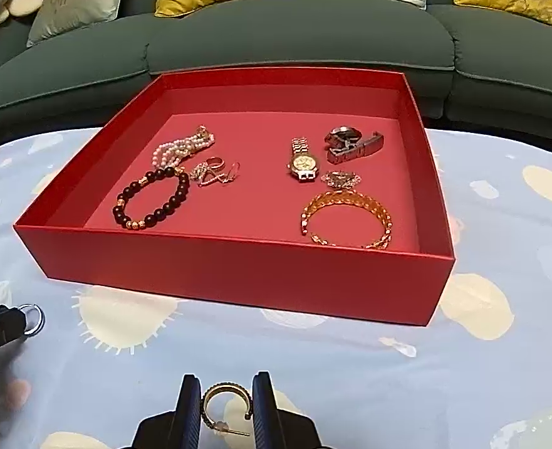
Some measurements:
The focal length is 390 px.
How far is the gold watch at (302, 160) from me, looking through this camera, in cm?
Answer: Close to 29 centimetres.
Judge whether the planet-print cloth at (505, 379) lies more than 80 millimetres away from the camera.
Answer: yep
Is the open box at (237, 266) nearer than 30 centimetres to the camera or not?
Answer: yep
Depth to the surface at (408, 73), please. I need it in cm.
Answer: I'd say 76 centimetres.
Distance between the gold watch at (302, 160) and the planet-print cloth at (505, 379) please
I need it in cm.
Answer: The distance is about 20 centimetres.
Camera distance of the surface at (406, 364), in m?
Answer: 0.17 metres, roughly.
